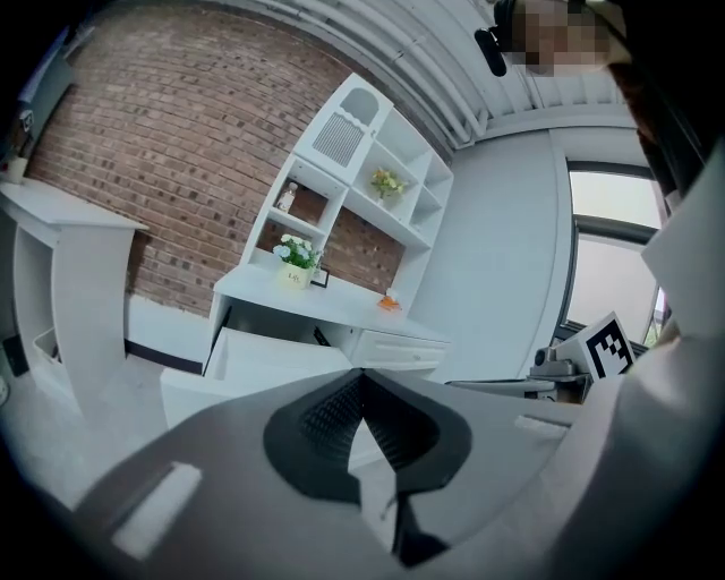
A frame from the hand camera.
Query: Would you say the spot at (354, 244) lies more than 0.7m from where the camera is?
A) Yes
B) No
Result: A) Yes
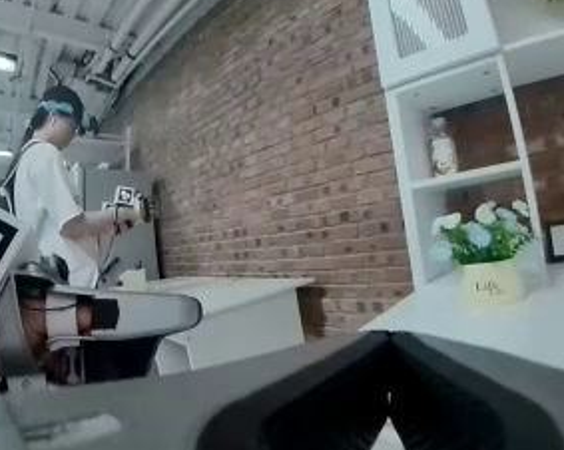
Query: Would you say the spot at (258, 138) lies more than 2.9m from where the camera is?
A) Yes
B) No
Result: B) No
